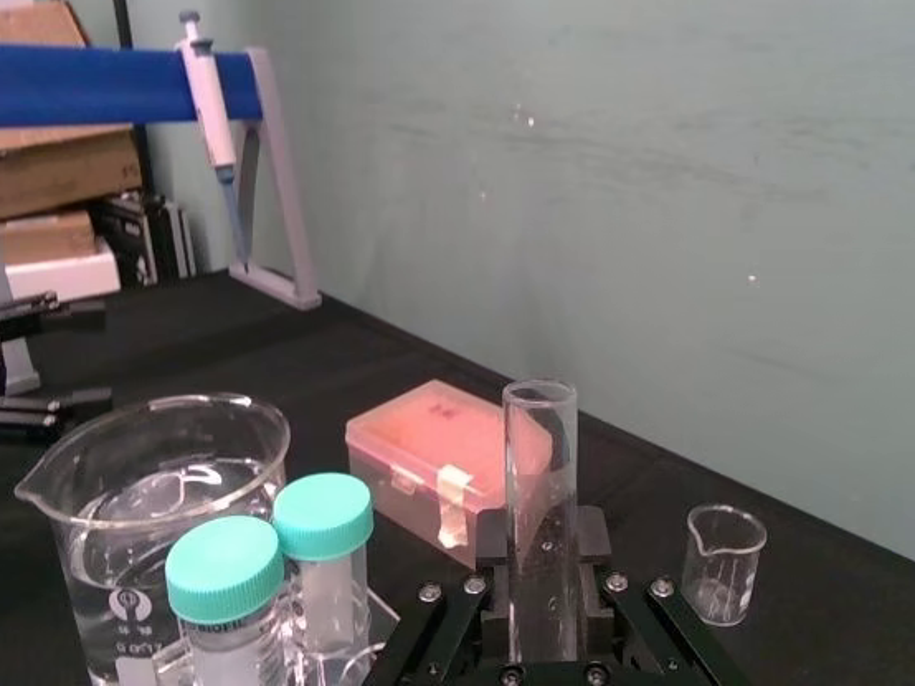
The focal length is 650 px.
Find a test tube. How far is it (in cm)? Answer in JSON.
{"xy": [225, 569], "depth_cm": 20.0}
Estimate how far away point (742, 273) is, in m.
0.714
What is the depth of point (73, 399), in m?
0.345
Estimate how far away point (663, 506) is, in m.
0.431
